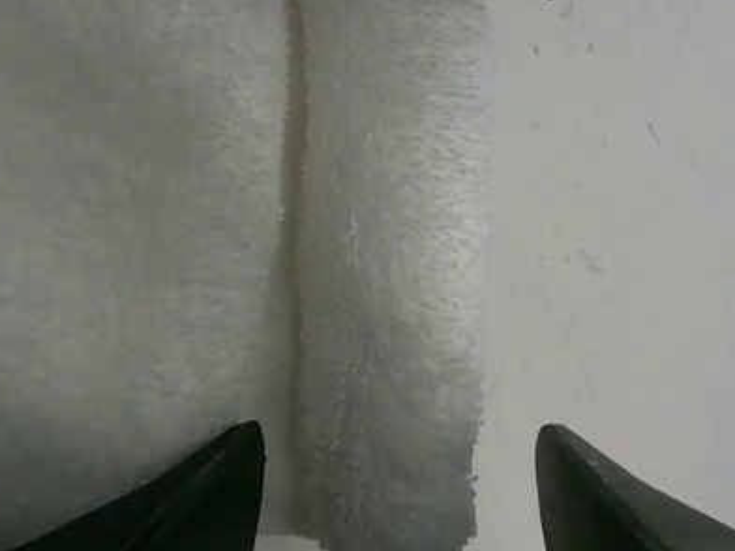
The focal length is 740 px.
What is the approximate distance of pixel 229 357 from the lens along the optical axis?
0.538 feet

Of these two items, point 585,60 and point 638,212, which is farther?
point 638,212

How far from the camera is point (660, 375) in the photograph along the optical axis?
0.289 meters

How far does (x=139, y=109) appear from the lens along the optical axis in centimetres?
14.4

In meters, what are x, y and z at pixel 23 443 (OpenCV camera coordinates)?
(-0.064, 0.031, 0.137)

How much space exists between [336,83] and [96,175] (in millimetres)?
47

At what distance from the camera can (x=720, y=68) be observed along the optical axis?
0.988 feet

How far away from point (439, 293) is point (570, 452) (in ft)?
0.119

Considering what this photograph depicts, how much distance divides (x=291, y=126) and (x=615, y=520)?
0.109m

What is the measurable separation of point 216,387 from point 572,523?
84 millimetres

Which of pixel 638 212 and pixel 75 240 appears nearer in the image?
pixel 75 240

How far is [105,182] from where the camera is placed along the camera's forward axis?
14.1 centimetres

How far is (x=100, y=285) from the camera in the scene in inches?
5.65

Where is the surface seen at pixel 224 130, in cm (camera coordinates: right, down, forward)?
(-2.9, -2.9, 15.5)

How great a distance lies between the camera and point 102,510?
0.097 m

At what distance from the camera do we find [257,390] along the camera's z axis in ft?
0.557

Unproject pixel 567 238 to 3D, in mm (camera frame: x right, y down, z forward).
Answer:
(66, -12, 244)

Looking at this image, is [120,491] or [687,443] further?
[687,443]

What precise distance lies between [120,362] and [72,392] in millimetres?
11

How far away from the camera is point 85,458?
5.67 inches

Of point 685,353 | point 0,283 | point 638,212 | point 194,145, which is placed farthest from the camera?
point 685,353

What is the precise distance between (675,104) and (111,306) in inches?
8.90

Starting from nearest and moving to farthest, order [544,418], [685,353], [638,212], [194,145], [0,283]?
1. [0,283]
2. [194,145]
3. [544,418]
4. [638,212]
5. [685,353]
